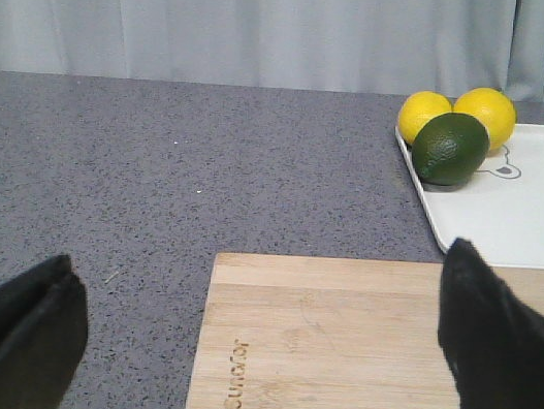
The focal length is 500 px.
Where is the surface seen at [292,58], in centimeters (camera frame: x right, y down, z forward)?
(2.9, -20.2, 69.4)

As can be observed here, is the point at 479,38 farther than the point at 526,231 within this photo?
Yes

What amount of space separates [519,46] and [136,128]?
50.5cm

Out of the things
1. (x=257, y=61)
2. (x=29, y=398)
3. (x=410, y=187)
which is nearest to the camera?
(x=29, y=398)

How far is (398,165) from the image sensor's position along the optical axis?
21.30 inches

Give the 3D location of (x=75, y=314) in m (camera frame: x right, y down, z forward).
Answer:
(-0.035, 0.020, 0.092)

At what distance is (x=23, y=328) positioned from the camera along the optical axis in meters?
0.08

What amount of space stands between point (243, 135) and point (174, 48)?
19.5 centimetres

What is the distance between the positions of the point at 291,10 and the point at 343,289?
435mm

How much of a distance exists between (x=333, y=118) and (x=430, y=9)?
0.19 meters

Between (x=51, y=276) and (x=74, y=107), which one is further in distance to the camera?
(x=74, y=107)

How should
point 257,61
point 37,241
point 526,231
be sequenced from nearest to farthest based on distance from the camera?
point 37,241, point 526,231, point 257,61

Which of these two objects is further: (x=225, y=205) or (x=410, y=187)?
(x=410, y=187)

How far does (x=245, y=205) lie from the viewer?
1.544 ft

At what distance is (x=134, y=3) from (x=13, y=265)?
0.41m

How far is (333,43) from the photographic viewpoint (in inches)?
26.76

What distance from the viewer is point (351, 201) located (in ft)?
1.58

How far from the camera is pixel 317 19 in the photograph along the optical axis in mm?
663

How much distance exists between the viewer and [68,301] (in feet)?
0.29

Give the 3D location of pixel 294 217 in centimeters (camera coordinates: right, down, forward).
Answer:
(2.0, 1.2, 45.6)

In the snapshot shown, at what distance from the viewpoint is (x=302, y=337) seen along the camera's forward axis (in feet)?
1.06

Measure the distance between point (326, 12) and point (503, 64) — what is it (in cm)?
24.6

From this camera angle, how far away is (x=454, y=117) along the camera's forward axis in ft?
1.61
